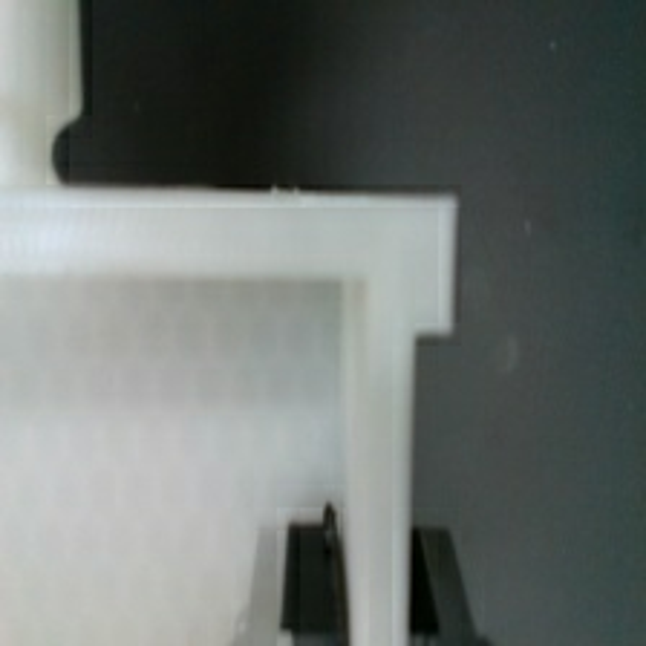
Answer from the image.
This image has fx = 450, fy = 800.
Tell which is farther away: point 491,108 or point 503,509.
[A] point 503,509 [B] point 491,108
A

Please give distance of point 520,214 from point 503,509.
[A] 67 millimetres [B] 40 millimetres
A

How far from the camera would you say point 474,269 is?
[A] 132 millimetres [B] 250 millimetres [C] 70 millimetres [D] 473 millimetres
A

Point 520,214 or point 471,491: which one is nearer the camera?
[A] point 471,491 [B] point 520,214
B

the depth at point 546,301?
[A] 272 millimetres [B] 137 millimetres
B

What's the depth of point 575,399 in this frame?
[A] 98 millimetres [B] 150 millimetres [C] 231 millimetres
B

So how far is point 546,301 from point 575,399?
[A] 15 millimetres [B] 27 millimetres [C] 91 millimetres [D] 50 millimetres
B

